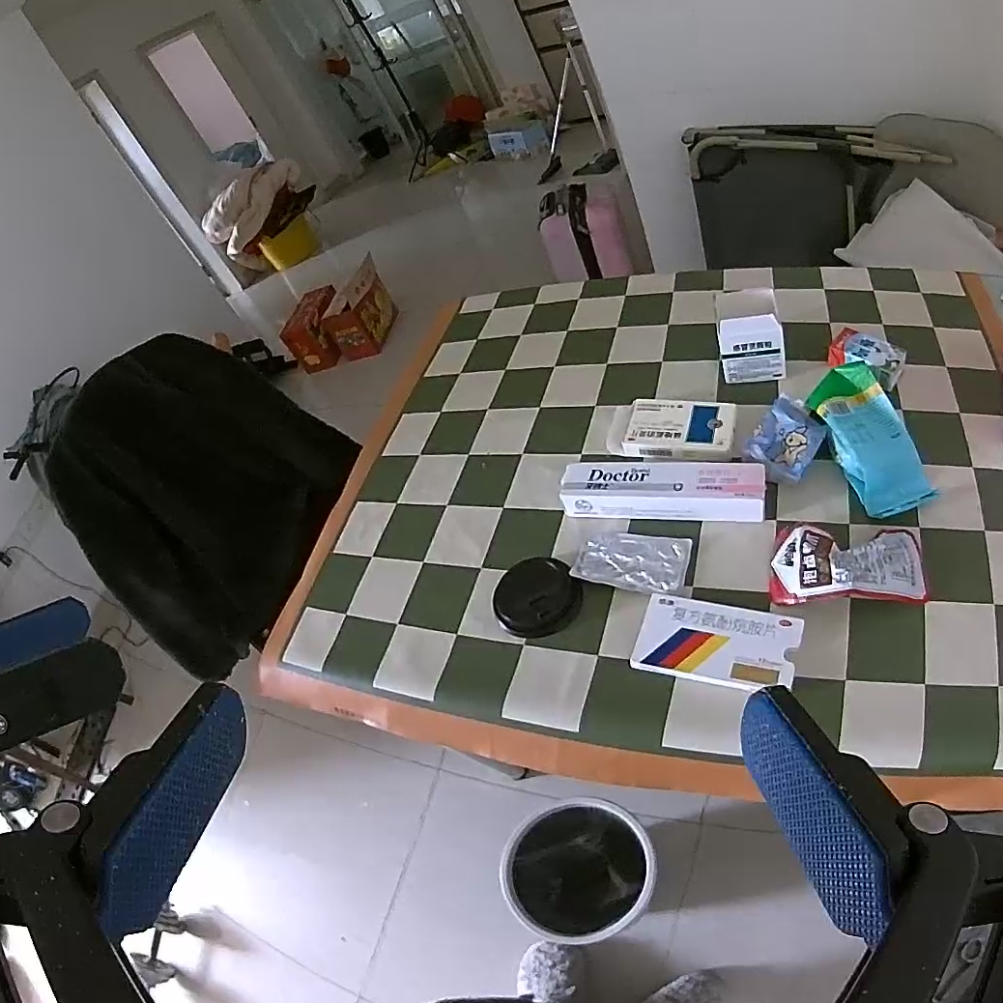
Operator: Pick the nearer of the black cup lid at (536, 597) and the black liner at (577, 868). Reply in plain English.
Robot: Comparing the black cup lid at (536, 597) with the black liner at (577, 868), the nearer to the camera is the black cup lid.
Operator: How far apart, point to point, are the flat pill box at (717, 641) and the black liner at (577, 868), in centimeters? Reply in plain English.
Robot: Measured in 3D, the distance from the flat pill box at (717, 641) to the black liner at (577, 868) is 62.3 centimeters.
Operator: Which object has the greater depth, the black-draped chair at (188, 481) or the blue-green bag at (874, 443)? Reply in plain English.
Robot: Comparing the black-draped chair at (188, 481) with the blue-green bag at (874, 443), the object at greater depth is the black-draped chair.
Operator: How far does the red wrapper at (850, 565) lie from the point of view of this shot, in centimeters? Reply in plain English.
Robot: In this image, the depth of the red wrapper at (850, 565) is roughly 38.7 centimeters.
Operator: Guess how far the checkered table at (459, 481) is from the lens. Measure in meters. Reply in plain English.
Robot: The estimated depth of the checkered table at (459, 481) from the camera is 0.614 meters.
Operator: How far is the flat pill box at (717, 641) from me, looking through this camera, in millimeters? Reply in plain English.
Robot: In camera coordinates, the flat pill box at (717, 641) has a depth of 408 millimeters.
